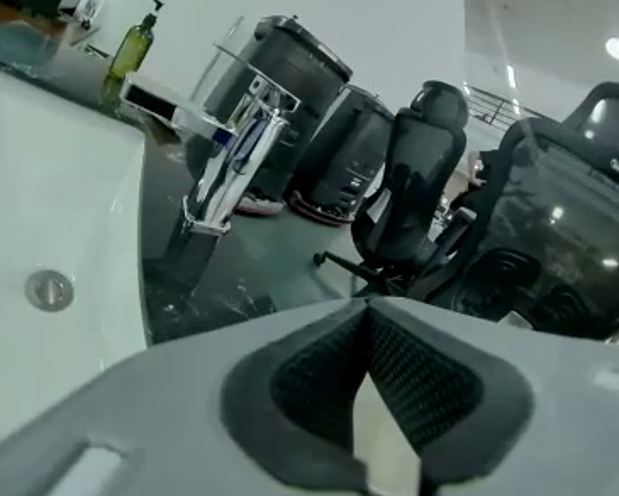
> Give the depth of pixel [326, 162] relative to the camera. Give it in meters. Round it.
The depth is 1.82 m.
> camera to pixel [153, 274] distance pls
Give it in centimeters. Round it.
The depth is 22 cm.
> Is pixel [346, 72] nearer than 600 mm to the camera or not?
no
